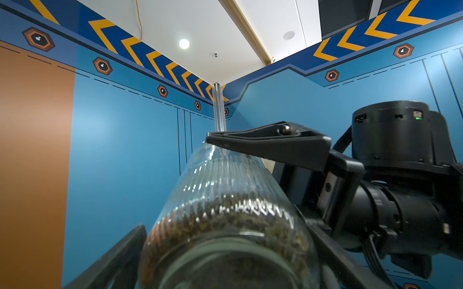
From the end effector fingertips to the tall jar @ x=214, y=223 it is 1.6 inches.
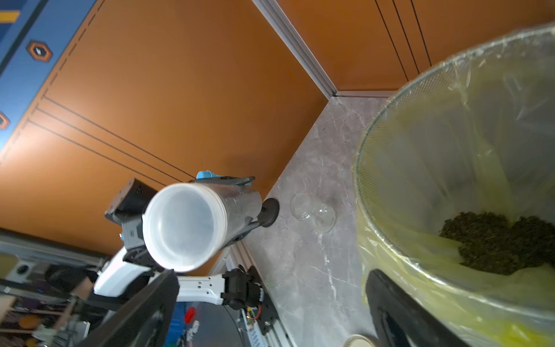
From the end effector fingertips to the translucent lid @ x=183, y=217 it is 2.8 inches.
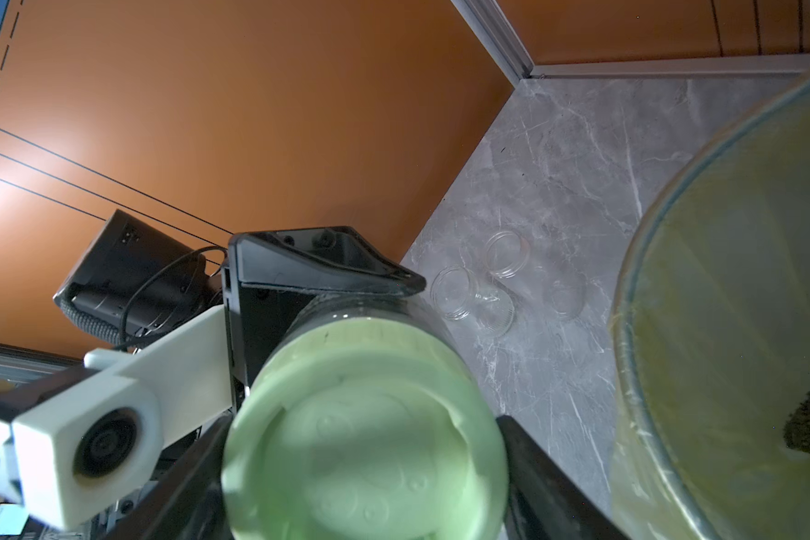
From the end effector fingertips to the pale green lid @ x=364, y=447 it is 0.3 inches.
